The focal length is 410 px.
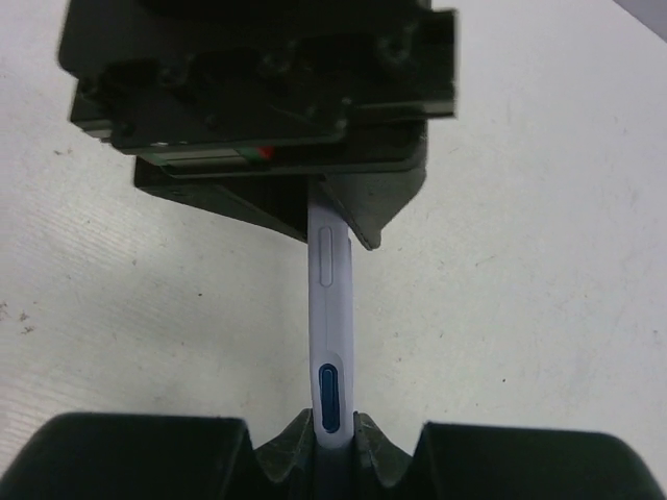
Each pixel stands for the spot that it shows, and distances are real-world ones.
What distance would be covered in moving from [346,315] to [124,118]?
7.0cm

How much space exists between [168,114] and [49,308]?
21.0 centimetres

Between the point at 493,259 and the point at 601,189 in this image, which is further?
the point at 601,189

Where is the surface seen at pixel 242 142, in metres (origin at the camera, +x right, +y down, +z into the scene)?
(-0.014, -0.017, 0.066)

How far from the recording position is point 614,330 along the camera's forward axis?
0.364 m

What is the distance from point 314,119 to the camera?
0.207 ft

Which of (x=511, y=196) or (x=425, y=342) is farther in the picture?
(x=511, y=196)

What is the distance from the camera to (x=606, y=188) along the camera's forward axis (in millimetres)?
414

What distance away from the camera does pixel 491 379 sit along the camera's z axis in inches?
12.10

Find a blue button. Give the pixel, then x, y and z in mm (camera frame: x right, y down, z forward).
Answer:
[329, 397], at (0, 40, 110)

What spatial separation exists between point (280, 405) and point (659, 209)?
0.443 metres

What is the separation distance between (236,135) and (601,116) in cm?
50.7

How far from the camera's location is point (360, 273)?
0.295 m

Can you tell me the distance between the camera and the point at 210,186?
0.298 ft

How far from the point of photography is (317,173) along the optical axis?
0.256ft

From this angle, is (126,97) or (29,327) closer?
(126,97)

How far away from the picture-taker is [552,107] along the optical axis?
42.0 centimetres

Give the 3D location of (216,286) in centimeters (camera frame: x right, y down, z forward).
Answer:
(-7.3, 2.4, 25.9)
